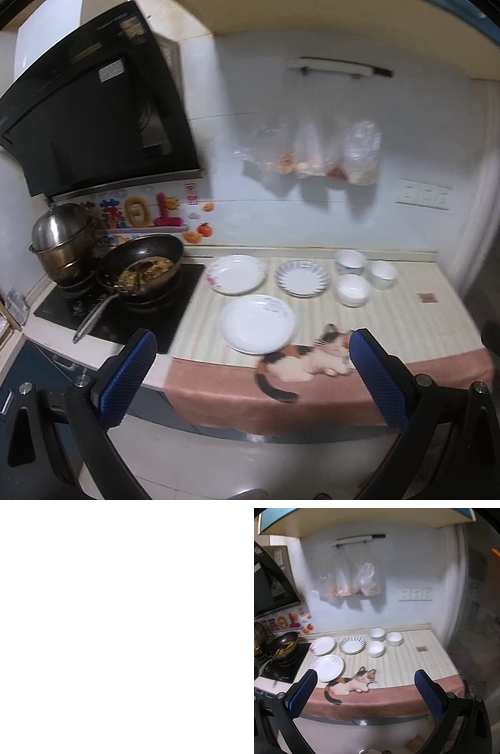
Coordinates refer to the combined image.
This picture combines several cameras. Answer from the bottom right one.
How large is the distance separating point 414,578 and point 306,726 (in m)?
1.73

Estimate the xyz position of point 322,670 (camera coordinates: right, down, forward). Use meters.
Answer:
(-0.316, 0.231, 0.609)

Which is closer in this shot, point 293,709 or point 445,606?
point 293,709

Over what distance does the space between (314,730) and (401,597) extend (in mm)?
1524

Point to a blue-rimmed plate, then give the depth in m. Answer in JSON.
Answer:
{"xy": [352, 644], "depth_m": 0.795}

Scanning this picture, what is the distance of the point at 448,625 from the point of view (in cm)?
71.5

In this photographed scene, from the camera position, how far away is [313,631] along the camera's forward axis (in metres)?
0.85

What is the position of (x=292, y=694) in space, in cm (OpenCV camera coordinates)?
(-6.3, 4.8, 6.3)

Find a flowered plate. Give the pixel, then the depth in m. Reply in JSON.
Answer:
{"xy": [323, 645], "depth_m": 0.794}

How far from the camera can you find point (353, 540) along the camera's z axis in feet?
1.64

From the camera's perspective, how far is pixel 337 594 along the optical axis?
650 millimetres

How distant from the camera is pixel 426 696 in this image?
0.09 metres

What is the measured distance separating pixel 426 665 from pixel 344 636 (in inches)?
24.17

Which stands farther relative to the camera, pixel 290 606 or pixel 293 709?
pixel 290 606

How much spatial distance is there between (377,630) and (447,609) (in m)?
0.53

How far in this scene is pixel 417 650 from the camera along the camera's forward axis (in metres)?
0.72

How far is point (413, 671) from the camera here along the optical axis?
591 mm

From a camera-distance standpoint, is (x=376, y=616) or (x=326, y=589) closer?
(x=326, y=589)

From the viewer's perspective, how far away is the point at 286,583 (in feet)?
1.61
